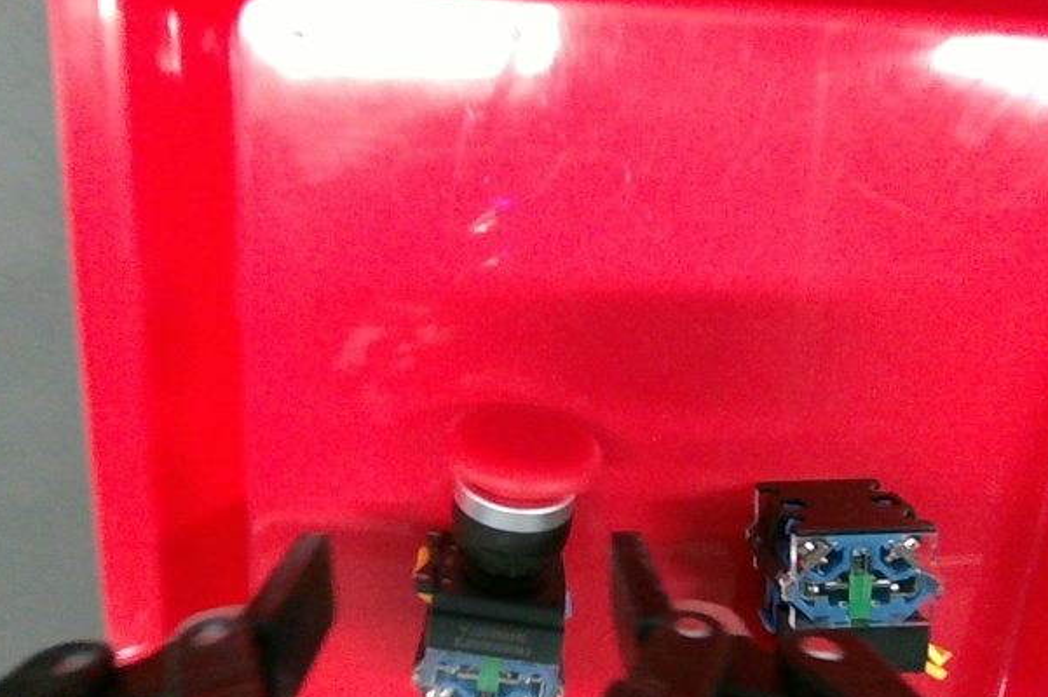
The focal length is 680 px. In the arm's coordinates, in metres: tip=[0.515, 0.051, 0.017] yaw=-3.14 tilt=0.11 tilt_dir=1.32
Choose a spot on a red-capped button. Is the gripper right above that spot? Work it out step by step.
Red-capped button: at (506, 574)
Where the gripper would land: (472, 592)
Error right in the image ≈ 0.009 m
Error up in the image ≈ 0.006 m
Image right, in the arm's axes = (cos(yaw), sin(yaw)) = (cos(-3.14), sin(-3.14)) = (-1.000, -0.002)
Image up, in the arm's axes = (-sin(yaw), cos(yaw)) = (0.002, -1.000)
Move = error right × image right + error up × image up = 0.009 × (-1.000, -0.002) + 0.006 × (0.002, -1.000) = (-0.009, -0.006) m
New position = tip + move = (0.515, 0.051) + (-0.009, -0.006) = (0.506, 0.045) m
Length of the move = √((-0.009)² + (-0.006)²) = 0.011 m
Lined up (within 0.02 m)? 0.011 < 0.02, so yes
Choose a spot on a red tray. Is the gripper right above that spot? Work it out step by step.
Red tray: at (143, 260)
Where the gripper would land: (472, 592)
Error right in the image ≈ -0.070 m
Error up in the image ≈ 0.082 m
Image right, in the arm's axes = (cos(yaw), sin(yaw)) = (cos(-3.14), sin(-3.14)) = (-1.000, -0.002)
Image up, in the arm's axes = (-sin(yaw), cos(yaw)) = (0.002, -1.000)
Move = error right × image right + error up × image up = -0.070 × (-1.000, -0.002) + 0.082 × (0.002, -1.000) = (0.070, -0.082) m
New position = tip + move = (0.515, 0.051) + (0.070, -0.082) = (0.585, -0.031) m
Length of the move = √(0.070² + (-0.082)²) = 0.108 m
Lined up (within 0.02 m)? 0.108 ≥ 0.02, so no
